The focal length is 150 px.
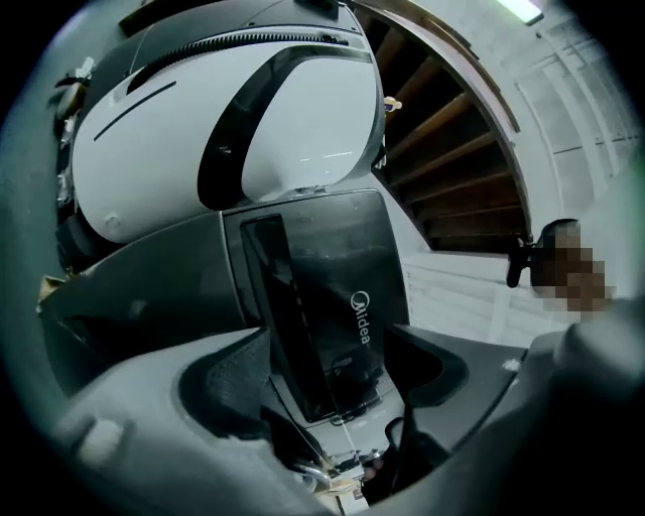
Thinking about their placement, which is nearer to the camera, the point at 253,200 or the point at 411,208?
the point at 253,200

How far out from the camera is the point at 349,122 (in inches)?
10.60

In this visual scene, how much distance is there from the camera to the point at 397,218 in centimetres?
167.7

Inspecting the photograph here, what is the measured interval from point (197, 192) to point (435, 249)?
2.32 meters

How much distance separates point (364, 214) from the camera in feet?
0.40

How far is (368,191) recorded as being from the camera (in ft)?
0.41

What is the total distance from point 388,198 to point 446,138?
0.89 metres

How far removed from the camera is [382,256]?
4.81 inches

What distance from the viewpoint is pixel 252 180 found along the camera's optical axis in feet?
1.00

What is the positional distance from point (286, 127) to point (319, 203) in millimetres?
249

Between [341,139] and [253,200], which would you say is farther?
[253,200]

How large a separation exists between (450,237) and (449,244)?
0.304ft

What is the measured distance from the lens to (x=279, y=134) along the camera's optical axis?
24.2 centimetres

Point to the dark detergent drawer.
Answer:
(323, 291)

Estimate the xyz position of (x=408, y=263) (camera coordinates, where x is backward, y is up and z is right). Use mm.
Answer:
(-2145, -153, 1266)

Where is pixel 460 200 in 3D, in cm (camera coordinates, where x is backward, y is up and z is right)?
(-106.2, 48.1, 120.9)

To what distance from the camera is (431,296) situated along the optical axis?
205.3 cm

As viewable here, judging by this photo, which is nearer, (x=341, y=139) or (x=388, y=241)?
(x=388, y=241)
